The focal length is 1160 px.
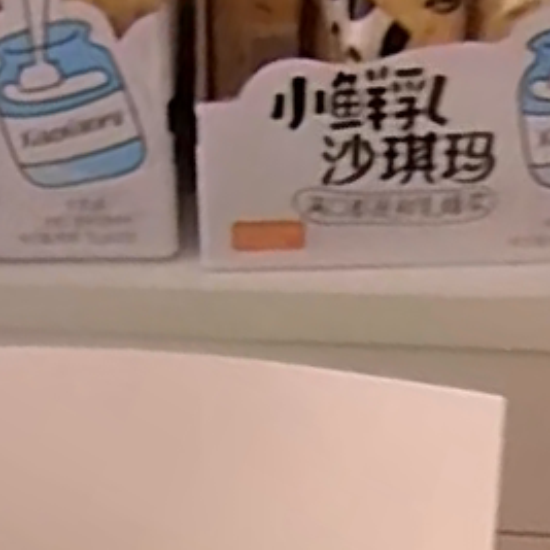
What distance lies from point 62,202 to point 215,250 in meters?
0.055

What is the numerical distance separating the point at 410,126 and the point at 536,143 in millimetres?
39

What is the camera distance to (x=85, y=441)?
309mm

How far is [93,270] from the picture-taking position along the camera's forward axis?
1.329ft

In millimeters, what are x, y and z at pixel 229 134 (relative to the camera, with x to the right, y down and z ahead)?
(-15, -45, 372)

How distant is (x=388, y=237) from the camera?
0.394 meters

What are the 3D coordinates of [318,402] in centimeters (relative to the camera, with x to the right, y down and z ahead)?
(1.0, 3.1, 28.4)

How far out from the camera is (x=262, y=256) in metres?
0.398

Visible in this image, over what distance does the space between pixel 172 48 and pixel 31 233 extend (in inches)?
3.12

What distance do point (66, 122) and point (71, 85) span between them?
0.013 meters

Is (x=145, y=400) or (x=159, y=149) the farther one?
(x=159, y=149)

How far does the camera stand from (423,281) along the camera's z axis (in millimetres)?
403

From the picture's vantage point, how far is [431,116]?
370mm

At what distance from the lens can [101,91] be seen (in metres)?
0.372

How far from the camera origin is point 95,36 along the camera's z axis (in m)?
0.361

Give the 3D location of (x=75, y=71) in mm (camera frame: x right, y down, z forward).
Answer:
(-64, -65, 368)

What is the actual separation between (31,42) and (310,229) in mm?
110

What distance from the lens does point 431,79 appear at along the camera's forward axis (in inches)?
14.34

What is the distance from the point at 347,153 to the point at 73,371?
0.417 feet
